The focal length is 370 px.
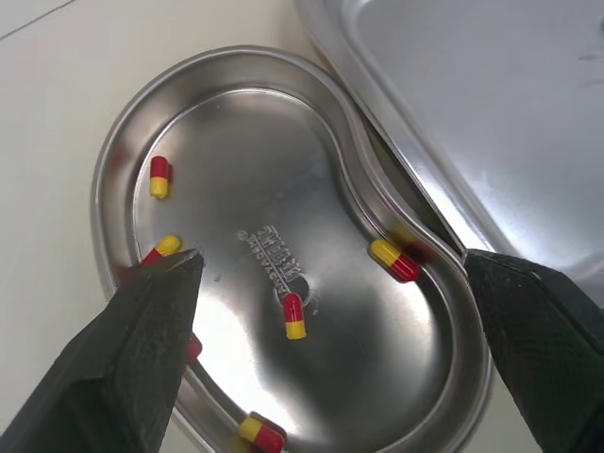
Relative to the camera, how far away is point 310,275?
0.164 m

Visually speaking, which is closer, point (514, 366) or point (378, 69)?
point (514, 366)

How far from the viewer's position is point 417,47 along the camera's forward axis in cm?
18.3

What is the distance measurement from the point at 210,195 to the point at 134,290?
11.0 cm

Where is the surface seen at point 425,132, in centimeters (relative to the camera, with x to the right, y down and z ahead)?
(5.4, -4.3, 16.9)

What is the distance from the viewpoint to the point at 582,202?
162mm

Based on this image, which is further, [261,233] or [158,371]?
[261,233]

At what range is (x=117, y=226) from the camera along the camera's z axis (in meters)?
0.169

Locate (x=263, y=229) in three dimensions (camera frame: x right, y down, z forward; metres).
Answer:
(-0.020, 0.001, 0.171)

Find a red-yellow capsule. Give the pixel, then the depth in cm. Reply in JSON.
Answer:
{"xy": [294, 316], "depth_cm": 15.7}

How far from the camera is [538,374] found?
7.2 cm

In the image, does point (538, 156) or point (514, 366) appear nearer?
point (514, 366)

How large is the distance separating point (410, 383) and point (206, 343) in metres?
0.086

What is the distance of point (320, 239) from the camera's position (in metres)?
0.168

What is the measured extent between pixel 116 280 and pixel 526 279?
0.491ft

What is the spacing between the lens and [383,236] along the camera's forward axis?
16.4 centimetres

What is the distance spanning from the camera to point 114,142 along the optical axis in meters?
0.169

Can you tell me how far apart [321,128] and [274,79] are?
3.3cm
